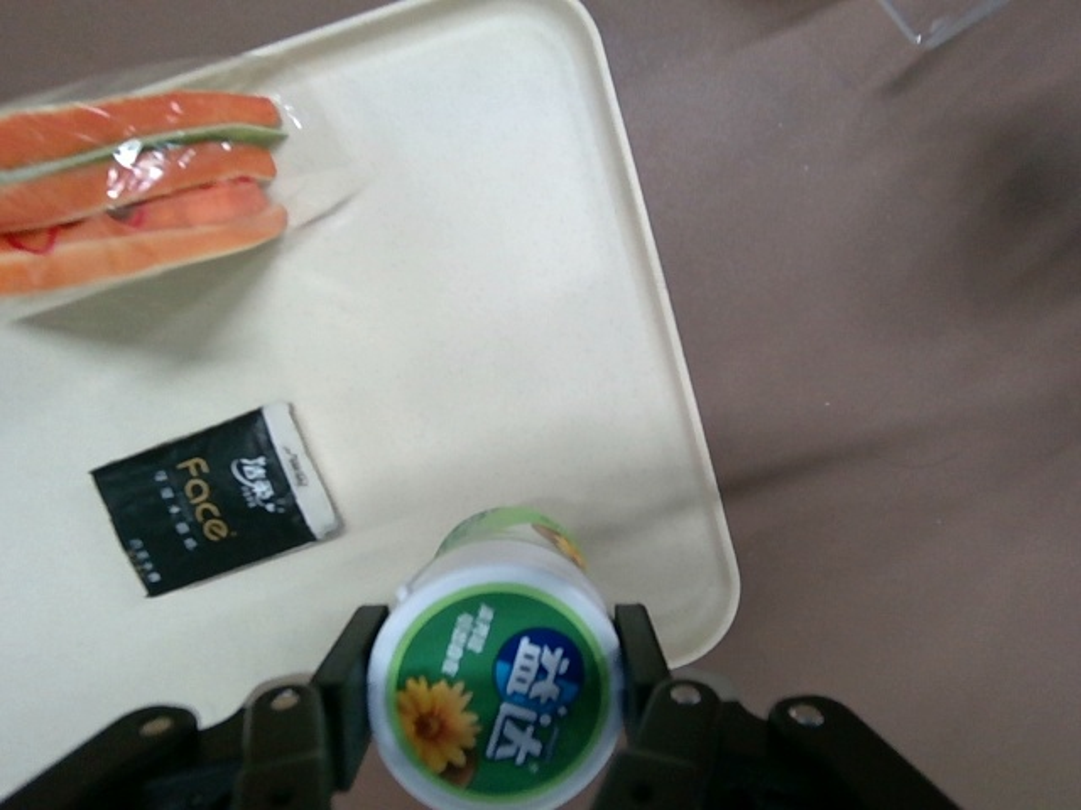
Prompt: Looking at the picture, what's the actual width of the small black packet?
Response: ~52 mm

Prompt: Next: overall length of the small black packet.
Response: ~75 mm

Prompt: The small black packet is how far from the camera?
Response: ~238 mm

